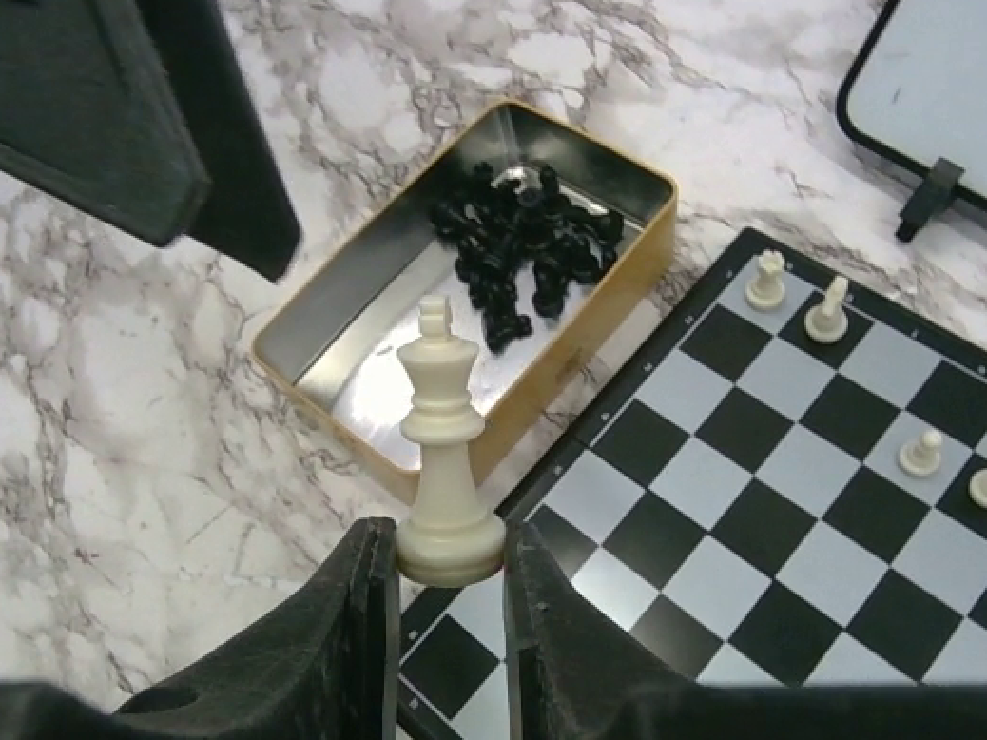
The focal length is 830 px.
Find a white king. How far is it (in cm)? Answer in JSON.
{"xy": [442, 438], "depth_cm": 13.0}
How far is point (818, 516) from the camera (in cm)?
34.0
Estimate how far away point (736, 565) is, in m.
0.338
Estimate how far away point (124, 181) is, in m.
0.117
